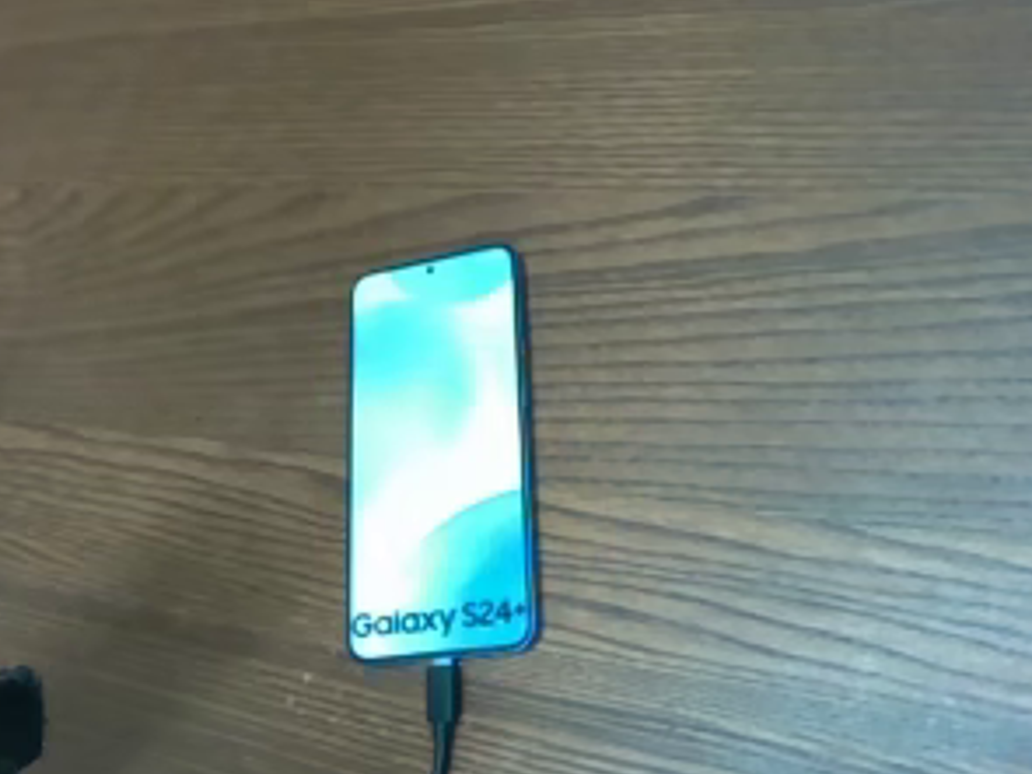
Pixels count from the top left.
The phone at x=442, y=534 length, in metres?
0.157 m

